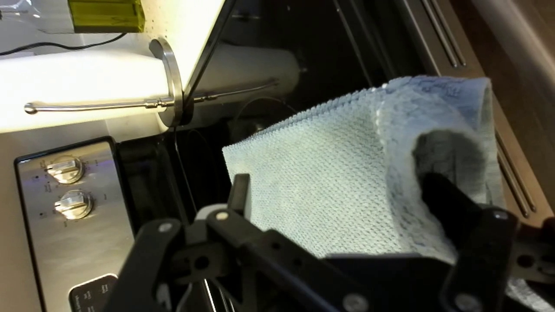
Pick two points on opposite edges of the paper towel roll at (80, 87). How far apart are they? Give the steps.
Actual size ≈ 11.9 cm
Edge pixels: (76, 51), (85, 121)
Size in pixels = √((85 - 76)² + (121 - 51)²) = 71 px
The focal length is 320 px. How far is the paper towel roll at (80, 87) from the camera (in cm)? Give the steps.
Depth = focal length · actual size / size in pixels = 320 · 11.9 / 71 = 53.6 cm
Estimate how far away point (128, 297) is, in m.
0.080
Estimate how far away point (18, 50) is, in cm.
62.9
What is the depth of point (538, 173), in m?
0.251
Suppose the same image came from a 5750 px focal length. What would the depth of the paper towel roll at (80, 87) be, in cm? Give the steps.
Depth = focal length · actual size / size in pixels = 5750 · 11.9 / 71 = 963.7 cm
